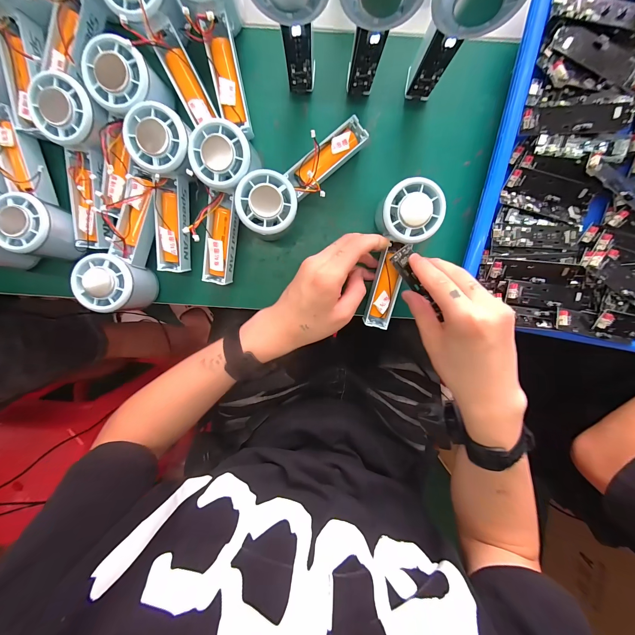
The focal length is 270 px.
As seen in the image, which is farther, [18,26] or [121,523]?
[18,26]

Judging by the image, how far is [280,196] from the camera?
252 millimetres

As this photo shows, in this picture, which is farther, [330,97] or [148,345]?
[148,345]

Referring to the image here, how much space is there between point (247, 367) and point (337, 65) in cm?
33.3

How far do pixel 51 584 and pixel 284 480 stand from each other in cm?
19.4

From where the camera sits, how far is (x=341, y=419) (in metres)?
0.364

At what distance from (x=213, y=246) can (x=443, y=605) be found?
14.38 inches

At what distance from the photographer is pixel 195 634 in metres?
0.170

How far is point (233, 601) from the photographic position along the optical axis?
7.73 inches

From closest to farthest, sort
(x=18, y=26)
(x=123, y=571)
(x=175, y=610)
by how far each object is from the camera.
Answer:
(x=175, y=610) < (x=123, y=571) < (x=18, y=26)

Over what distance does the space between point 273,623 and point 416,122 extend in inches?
18.34

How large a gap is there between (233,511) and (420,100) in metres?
0.485

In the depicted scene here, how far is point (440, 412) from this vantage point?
0.285 meters

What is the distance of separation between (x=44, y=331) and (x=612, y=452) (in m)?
0.860

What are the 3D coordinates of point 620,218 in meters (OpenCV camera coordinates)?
(0.308, -0.101, 0.276)

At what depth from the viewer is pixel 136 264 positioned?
0.948ft

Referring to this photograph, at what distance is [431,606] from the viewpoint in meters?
0.201

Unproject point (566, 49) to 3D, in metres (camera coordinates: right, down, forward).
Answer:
(0.229, -0.247, 0.250)

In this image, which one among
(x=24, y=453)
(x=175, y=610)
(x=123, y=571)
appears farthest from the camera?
(x=24, y=453)

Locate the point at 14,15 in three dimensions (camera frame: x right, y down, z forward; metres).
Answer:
(-0.277, -0.276, 0.248)

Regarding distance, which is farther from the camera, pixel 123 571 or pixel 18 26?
pixel 18 26

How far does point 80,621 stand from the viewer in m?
0.168

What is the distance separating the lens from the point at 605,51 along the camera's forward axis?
0.807 ft
